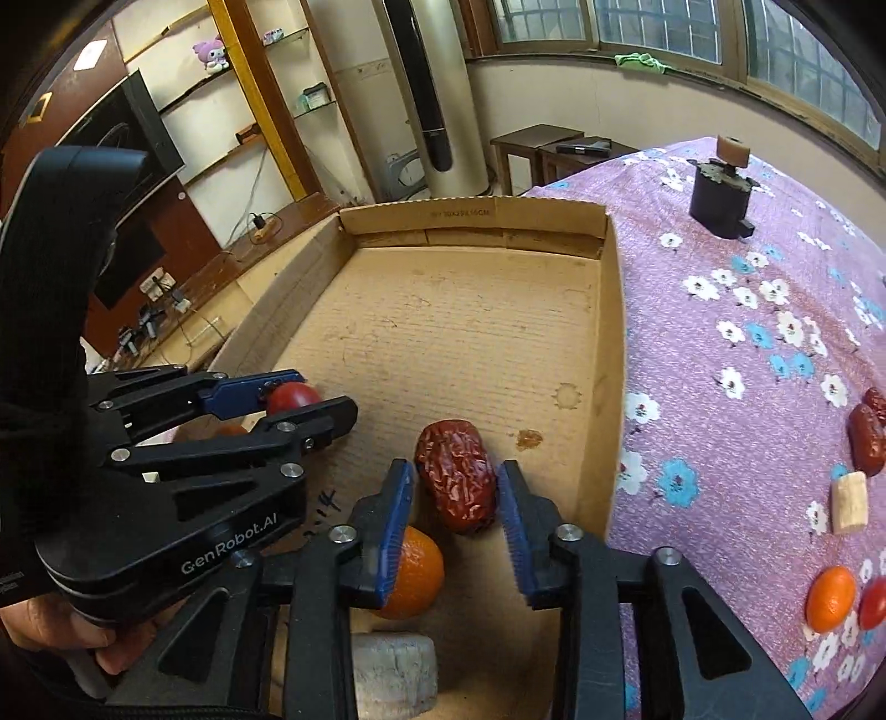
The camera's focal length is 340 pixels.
To grasp the wrinkled red date at pixel (x=453, y=463), what opening width is needed?
Answer: 2.5 centimetres
I need to know which of the tower fan at pixel (x=438, y=93) and the wrinkled red date at pixel (x=453, y=463) is farther from the camera.
Answer: The tower fan
How far is the wrinkled red date at pixel (x=453, y=463) located from the tower fan at pixel (x=438, y=93)?
Answer: 179.8 centimetres
